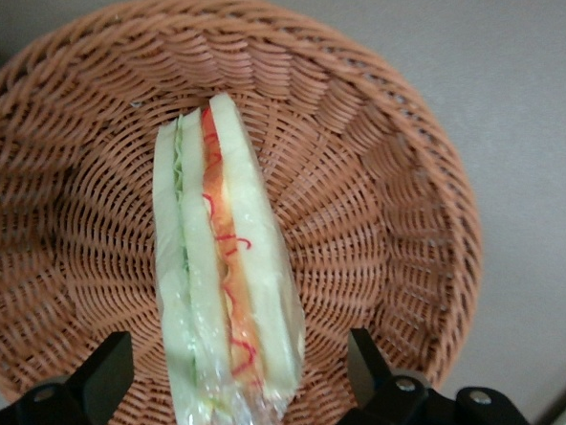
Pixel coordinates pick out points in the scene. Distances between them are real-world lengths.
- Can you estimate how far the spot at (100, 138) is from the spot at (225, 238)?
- ~4.7 inches
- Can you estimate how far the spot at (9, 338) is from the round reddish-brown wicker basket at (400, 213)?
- ~9.8 inches
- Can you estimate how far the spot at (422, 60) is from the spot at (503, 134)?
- ~2.8 inches
